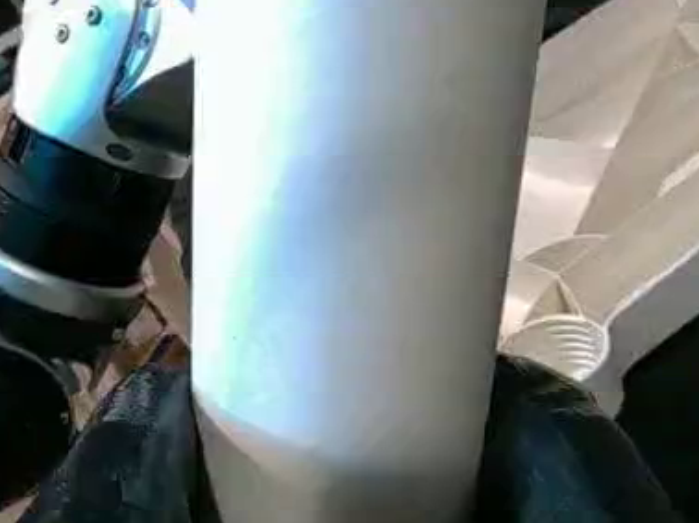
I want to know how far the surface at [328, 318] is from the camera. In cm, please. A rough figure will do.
8cm.
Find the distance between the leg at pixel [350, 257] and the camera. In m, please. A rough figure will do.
0.08m.
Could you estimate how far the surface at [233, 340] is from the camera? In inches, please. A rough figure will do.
3in.
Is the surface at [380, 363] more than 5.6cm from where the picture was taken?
Yep.
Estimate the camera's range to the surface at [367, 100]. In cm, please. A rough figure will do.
7cm.
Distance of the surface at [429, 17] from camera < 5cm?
Nope.
